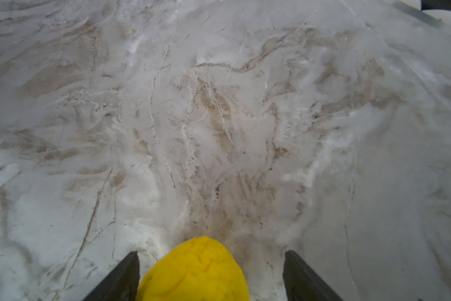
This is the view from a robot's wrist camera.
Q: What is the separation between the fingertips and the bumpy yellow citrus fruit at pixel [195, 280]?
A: 11 millimetres
